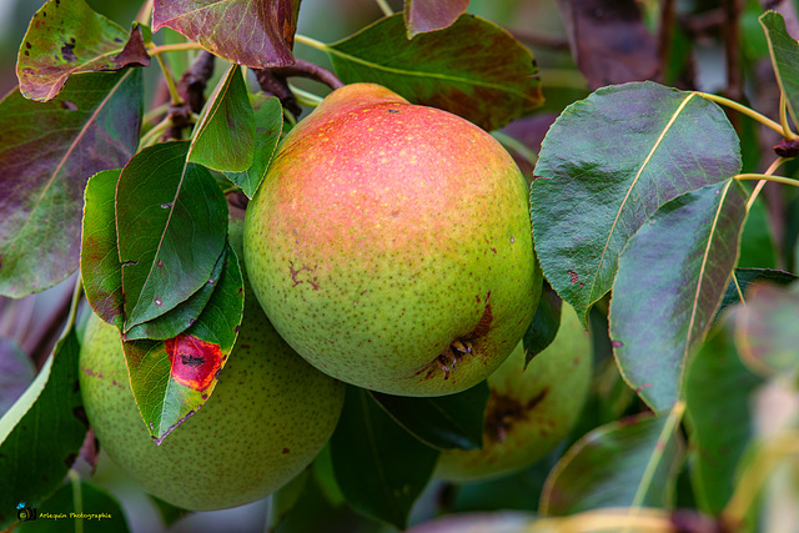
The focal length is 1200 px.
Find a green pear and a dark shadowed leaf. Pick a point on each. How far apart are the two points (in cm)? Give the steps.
Green pear: pixel (395, 246), depth ≈ 29.1 cm
Dark shadowed leaf: pixel (623, 175), depth ≈ 30.8 cm
Gap in the image plane ≈ 6.1 cm
Depth gap = 30.8 - 29.1 = 1.7 cm
Total distance = √(gap in the image plane² + depth gap²) = √(6.1² + 1.7²) = 6.3 cm
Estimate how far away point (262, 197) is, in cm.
31.4
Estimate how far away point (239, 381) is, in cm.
33.3
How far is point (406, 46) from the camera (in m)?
0.36
